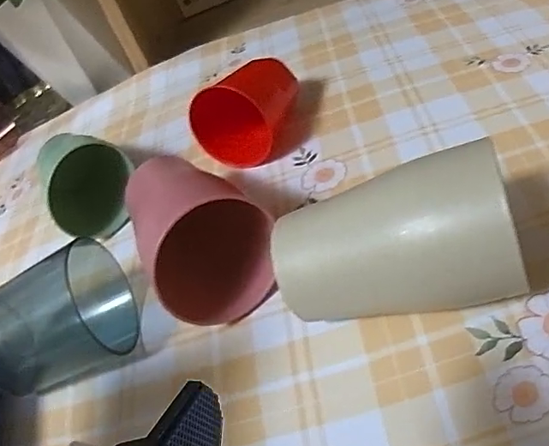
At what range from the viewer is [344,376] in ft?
0.77

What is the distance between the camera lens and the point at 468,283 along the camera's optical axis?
20.0 cm

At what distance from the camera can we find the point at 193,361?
0.27 metres

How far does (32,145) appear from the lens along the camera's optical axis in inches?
22.78

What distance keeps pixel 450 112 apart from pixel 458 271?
17.1 cm

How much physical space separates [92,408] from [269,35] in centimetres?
39.2

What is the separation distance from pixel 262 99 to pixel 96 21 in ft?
1.10

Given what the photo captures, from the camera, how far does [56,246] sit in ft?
1.33

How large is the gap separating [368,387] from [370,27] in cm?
34.9

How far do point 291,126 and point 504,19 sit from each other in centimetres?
20.6

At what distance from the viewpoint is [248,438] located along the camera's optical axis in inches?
9.09

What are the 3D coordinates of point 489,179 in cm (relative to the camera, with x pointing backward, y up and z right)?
(-18.6, 1.7, 7.9)

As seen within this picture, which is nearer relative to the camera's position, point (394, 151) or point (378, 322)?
point (378, 322)

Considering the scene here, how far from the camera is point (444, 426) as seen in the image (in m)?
0.20

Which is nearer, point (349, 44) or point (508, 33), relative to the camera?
point (508, 33)

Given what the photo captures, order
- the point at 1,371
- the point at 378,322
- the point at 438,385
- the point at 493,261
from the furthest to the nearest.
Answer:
the point at 1,371 > the point at 378,322 > the point at 438,385 > the point at 493,261

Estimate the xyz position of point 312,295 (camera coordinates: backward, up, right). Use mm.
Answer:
(-228, -31, 16)

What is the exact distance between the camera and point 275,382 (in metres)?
0.25

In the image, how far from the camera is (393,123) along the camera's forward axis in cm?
34.7

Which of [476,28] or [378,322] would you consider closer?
[378,322]

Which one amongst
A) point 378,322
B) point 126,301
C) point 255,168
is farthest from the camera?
point 255,168

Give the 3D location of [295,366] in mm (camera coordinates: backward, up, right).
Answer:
(-247, -68, 8)

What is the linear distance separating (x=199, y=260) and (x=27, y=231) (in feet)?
0.77
